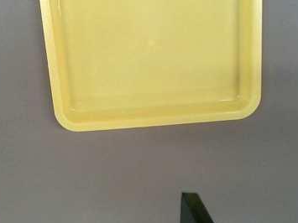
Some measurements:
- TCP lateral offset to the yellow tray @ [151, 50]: Right: 8cm.
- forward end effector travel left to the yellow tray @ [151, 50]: 37cm.
